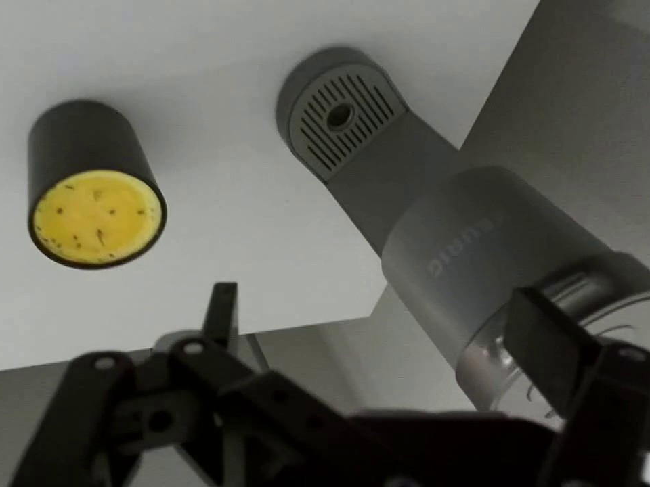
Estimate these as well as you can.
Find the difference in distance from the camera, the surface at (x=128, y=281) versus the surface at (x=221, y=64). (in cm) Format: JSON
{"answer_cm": 11.0}
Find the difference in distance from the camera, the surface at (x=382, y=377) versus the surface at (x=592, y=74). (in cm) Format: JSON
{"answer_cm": 38.4}
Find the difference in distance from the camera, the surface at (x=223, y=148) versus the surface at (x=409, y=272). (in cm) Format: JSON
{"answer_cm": 15.2}
